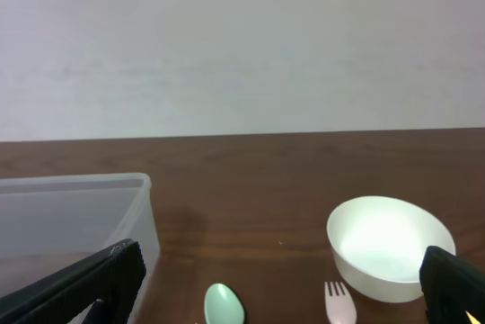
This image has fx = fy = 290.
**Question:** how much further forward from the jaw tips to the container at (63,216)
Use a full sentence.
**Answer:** The approach-axis offset between the TCP and the container at (63,216) is 7.4 inches.

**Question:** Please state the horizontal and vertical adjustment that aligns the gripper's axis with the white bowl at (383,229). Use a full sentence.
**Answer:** To line the gripper up with the white bowl at (383,229) in its own frame, it should move 4.8 inches to the right and 5.6 inches down.

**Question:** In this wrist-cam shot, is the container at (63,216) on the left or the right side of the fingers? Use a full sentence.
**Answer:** Horizontally, the container at (63,216) is offset from the gripper to the left.

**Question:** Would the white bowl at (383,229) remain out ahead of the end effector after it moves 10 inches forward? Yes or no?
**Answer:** no

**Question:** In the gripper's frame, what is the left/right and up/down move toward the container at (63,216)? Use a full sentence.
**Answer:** The sideways and vertical offset from the gripper's axis to the container at (63,216) is 9.2 inches to the left and 4.5 inches down.

